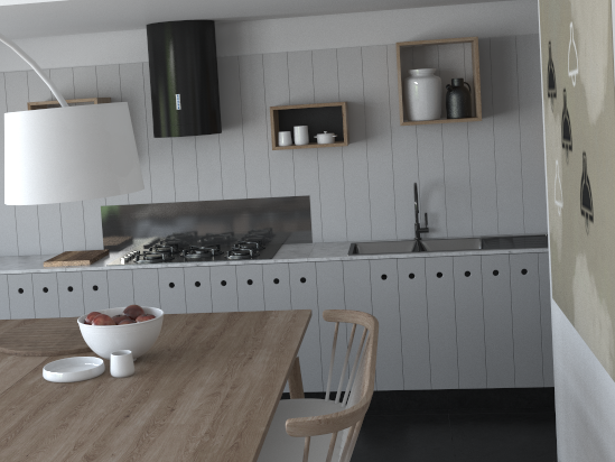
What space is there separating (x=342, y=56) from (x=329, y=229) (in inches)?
42.0

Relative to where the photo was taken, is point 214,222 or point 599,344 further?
point 214,222

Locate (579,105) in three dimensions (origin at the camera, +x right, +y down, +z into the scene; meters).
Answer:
(0.86, -0.40, 3.16)

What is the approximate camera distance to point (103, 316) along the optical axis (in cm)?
352

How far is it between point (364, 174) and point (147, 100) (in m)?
1.44

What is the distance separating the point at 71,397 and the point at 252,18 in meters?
3.27

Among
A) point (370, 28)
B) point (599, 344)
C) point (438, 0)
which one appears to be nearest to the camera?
point (599, 344)

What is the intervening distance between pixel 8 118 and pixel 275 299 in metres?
2.84

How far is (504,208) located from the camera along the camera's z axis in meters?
6.06

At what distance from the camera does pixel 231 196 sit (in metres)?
6.20

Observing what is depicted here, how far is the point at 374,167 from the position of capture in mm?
6099

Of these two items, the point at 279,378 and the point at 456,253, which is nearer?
the point at 279,378

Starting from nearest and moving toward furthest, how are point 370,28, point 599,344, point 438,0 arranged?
1. point 599,344
2. point 438,0
3. point 370,28

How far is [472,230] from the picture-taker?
6.10m

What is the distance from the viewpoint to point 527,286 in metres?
5.55

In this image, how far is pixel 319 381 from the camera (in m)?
5.73

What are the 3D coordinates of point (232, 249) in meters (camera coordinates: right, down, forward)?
(-0.45, 0.11, 5.90)

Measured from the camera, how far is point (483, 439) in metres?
5.20

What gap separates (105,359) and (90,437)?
0.87 meters

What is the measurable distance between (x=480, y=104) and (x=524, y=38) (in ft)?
1.82

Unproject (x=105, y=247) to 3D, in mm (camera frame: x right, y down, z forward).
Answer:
(-1296, 104, 6321)

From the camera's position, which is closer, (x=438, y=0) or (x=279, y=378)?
(x=279, y=378)

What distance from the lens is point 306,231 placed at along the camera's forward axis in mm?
6191
